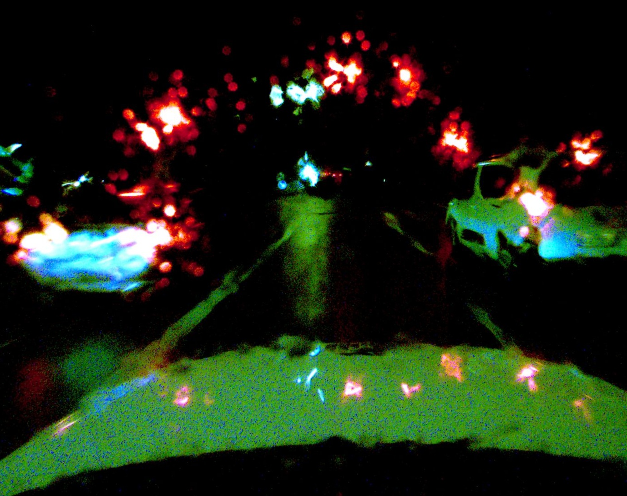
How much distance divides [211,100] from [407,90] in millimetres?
11559

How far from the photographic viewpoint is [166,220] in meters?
5.58

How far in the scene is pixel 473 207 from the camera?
285 inches

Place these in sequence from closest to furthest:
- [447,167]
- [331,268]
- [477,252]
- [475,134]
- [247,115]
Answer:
[477,252] → [331,268] → [447,167] → [475,134] → [247,115]

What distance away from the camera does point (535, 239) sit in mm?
5054

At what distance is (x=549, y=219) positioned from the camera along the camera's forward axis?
16.3ft

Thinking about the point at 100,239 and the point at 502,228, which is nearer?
the point at 100,239

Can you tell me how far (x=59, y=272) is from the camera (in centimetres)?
543

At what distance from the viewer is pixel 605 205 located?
4879 millimetres

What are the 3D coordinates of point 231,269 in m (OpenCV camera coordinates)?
(-1.26, 0.31, 7.30)

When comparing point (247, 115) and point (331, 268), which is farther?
point (247, 115)

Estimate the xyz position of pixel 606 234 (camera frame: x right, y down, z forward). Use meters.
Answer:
(3.45, -0.14, 4.94)

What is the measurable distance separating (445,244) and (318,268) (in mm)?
3233

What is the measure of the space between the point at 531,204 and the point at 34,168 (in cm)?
5438

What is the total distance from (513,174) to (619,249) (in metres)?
1.46

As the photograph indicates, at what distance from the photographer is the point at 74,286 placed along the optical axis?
5349mm

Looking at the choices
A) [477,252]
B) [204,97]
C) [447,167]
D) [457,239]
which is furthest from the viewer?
[447,167]

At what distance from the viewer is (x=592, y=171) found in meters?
4.88

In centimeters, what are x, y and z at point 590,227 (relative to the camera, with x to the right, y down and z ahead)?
(327, -23, 495)

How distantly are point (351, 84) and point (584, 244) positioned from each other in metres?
17.6

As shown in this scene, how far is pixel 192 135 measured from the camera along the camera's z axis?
41.2ft

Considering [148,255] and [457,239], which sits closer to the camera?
[148,255]

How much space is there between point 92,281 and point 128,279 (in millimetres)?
396
